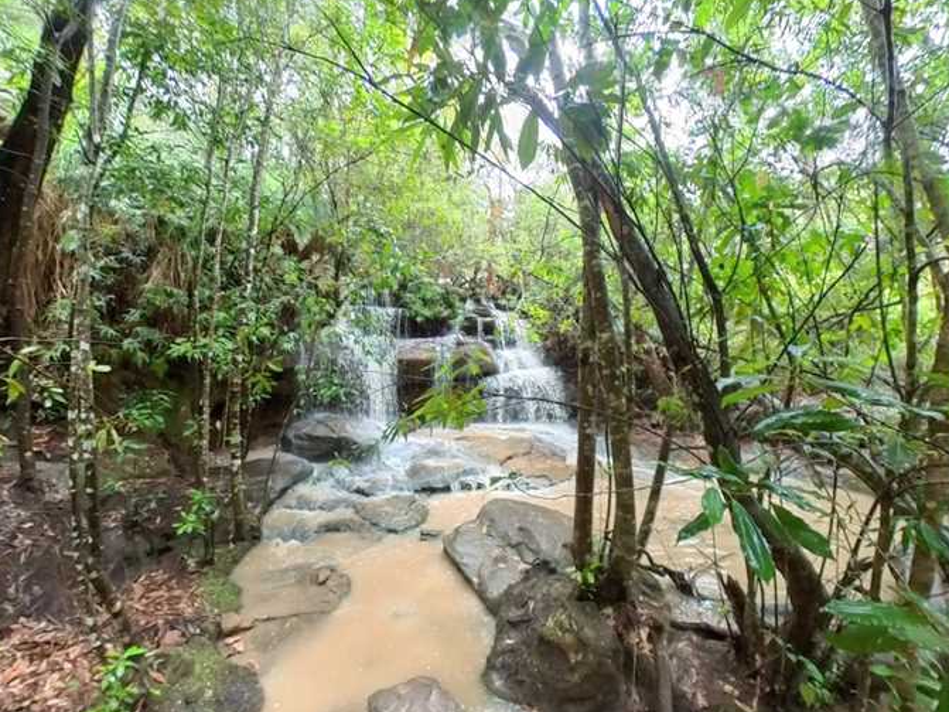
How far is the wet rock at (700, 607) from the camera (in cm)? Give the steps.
Edges: (662, 580), (728, 637)
Actual size ≈ 41.1 cm
Size in pixels = √((728 − 662)² + (637 − 580)²) = 87 px
Focal length ≈ 450 px
Distance = focal length × actual size / size in pixels = 450 × 41.1 / 87 = 212.6 cm
